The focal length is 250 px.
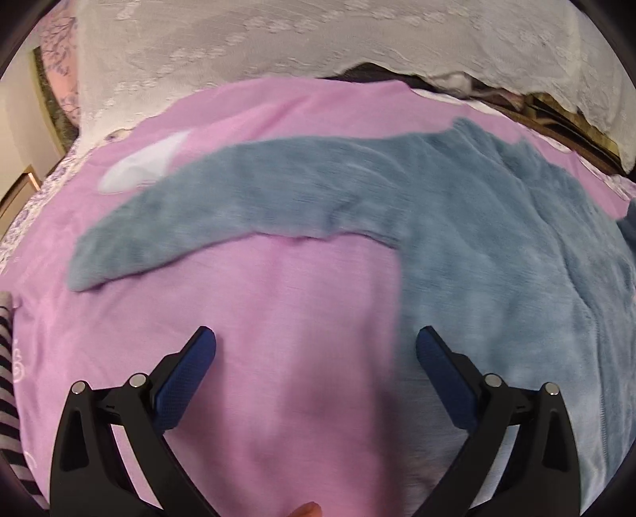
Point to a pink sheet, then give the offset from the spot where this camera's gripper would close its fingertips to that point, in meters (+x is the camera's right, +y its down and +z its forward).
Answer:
(278, 338), offset (-0.019, 0.006, -0.005)

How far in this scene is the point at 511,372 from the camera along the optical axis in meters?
0.091

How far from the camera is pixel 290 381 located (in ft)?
0.364

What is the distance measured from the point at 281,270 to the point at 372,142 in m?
0.163

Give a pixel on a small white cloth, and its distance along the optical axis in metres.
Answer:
[139,167], 0.246 metres

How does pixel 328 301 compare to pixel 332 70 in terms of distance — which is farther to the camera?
pixel 332 70

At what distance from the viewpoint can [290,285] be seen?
0.482 ft

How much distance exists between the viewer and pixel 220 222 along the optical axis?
14.6 centimetres

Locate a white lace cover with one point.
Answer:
(318,40)

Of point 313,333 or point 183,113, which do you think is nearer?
point 313,333

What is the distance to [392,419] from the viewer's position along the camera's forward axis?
0.096 meters

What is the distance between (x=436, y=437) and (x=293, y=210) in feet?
0.512

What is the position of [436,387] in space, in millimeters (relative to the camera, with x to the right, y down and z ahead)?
(50, 52, 82)

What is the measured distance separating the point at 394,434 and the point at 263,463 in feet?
0.209

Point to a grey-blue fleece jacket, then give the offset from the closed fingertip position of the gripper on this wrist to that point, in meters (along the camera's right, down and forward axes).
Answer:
[497, 247], offset (0.132, -0.045, 0.011)

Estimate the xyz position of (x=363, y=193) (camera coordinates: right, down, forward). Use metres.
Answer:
(0.037, -0.052, 0.179)

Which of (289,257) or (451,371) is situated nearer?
(451,371)

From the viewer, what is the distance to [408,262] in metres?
0.139

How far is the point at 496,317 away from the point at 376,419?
9.0 centimetres

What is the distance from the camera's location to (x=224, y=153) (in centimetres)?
20.2

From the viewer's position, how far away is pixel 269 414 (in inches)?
3.92
